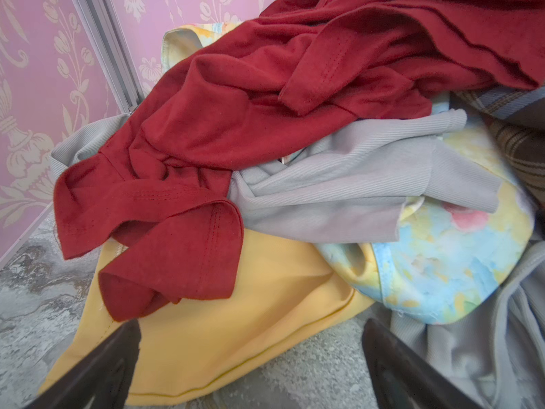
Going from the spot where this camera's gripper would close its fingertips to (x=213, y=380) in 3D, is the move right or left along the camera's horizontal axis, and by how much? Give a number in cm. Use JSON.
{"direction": "left", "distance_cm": 2.3}

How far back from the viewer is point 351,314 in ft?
0.480

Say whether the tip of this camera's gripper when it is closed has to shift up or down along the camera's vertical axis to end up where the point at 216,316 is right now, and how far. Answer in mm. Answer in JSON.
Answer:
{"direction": "down", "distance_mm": 20}

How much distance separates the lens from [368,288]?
0.138 metres

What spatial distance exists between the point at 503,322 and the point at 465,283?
0.024 metres

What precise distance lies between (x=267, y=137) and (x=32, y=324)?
0.689 ft

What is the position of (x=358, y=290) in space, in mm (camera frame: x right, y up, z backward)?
(51, -48, -143)

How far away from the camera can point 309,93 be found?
0.166m

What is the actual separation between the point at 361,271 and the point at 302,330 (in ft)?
0.148

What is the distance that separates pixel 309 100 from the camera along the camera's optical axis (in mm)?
169

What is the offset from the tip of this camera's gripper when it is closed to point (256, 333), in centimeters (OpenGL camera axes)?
(0.0, -2.5, -4.8)

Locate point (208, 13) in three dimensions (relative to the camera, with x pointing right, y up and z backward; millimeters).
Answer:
(-98, 272, -336)

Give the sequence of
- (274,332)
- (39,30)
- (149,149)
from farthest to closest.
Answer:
(39,30) → (149,149) → (274,332)

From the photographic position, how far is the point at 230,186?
0.197 meters

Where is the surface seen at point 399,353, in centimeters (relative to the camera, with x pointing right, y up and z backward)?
(3.9, -4.4, -7.7)

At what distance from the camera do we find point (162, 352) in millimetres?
134

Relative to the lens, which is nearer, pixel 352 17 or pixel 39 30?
pixel 352 17

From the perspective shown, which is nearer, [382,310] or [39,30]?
[382,310]

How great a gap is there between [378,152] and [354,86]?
0.050m

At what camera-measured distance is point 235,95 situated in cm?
17.3

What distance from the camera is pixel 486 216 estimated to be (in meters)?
0.164

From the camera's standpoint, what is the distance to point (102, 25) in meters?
0.324

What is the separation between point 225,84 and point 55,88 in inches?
10.98

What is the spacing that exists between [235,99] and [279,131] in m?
0.041

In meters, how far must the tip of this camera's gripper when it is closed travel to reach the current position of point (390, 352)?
0.051

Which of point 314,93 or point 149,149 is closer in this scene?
point 314,93

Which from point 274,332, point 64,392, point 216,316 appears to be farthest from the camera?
point 216,316
